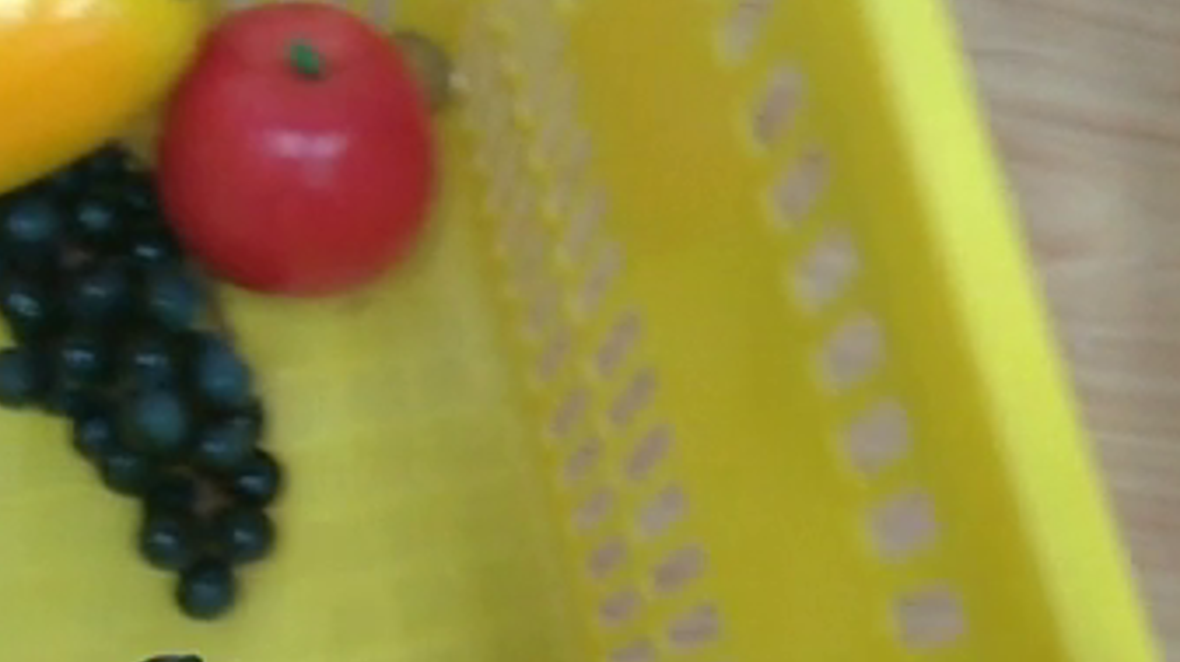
Is the red toy fruit at (295, 152) less than 170 mm wide from edge to edge? -> Yes.
What displacement of the yellow mango at (15, 22), in camera-frame left/right, up/down and forward/back, would make it coincide with the red toy fruit at (295, 152)? -> Right: 60 mm, down: 22 mm, forward: 35 mm.
